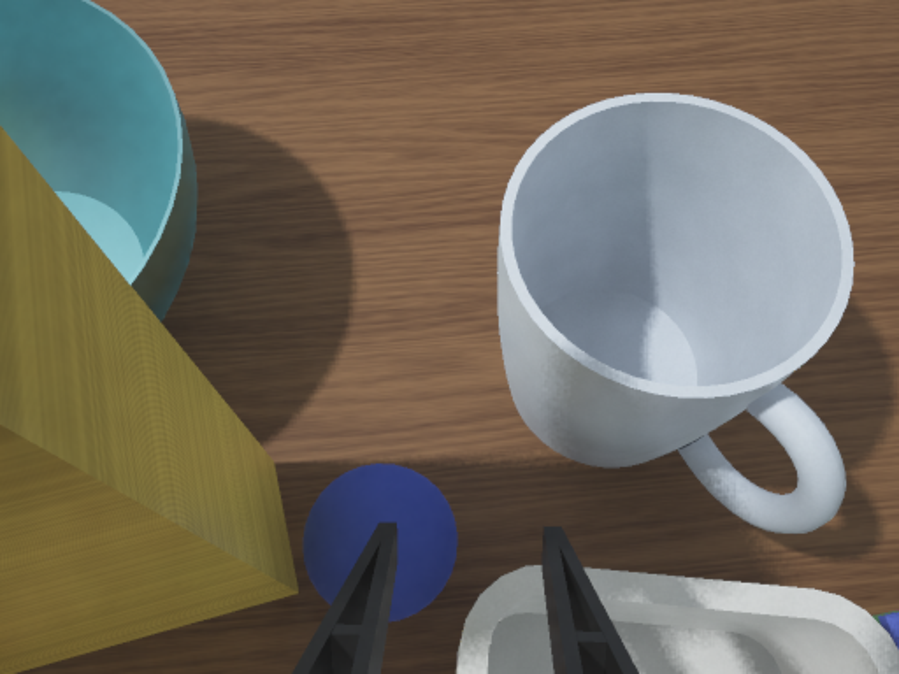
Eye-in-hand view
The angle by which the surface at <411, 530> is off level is 26 degrees.
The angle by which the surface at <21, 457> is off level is 90 degrees.
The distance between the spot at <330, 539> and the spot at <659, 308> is 13.6 centimetres.
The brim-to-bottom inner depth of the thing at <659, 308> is 8.8 centimetres.
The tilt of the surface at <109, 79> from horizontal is 69 degrees.
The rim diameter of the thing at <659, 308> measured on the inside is 7.4 centimetres.
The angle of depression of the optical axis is 67 degrees.
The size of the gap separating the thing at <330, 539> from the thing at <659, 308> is 3.4 centimetres.
